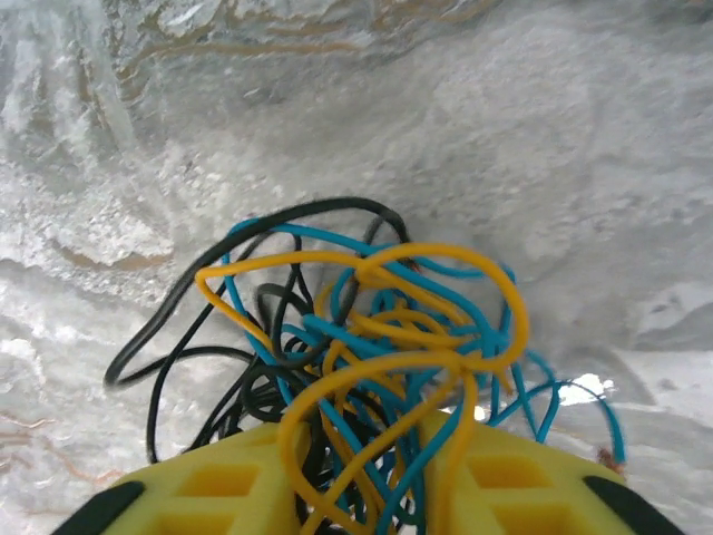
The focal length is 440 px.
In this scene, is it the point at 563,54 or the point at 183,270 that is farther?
the point at 183,270

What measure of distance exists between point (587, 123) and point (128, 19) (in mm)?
119

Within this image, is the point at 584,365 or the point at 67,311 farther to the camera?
the point at 67,311

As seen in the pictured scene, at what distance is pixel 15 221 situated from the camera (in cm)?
13.1

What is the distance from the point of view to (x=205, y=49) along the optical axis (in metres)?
0.112

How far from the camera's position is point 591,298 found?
0.352 feet

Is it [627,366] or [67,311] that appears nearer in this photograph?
[627,366]

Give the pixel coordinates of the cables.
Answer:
(368, 336)

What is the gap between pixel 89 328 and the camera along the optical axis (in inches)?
5.27

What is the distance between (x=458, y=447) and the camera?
0.231 ft

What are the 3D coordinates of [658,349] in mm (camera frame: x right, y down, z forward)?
(75, 20, 107)

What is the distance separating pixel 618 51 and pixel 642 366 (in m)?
0.075

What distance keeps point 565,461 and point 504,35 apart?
90mm

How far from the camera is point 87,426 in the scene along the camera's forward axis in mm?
141

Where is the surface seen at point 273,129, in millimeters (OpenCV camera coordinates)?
(-22, -36, 113)

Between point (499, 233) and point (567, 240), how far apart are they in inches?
0.64

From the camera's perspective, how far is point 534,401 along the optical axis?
0.114m

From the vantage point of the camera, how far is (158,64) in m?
0.115
